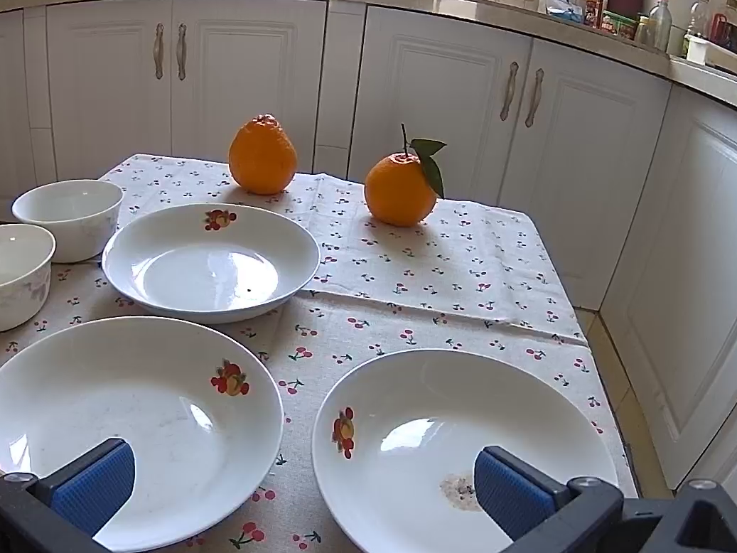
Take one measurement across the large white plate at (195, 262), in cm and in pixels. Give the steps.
Real size: about 17.9 cm
Edges: (102, 263), (318, 263)
Size in the image = 318 - 102 = 216 px
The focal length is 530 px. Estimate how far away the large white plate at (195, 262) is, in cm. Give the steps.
Distance from the camera = focal length * real size / size in the image = 530 * 17.9 / 216 = 43.9 cm
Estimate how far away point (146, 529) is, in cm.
25.0
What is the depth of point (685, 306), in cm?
89.7
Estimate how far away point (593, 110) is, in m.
1.044
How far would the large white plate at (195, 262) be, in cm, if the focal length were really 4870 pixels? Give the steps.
Distance from the camera = focal length * real size / size in the image = 4870 * 17.9 / 216 = 403.6 cm
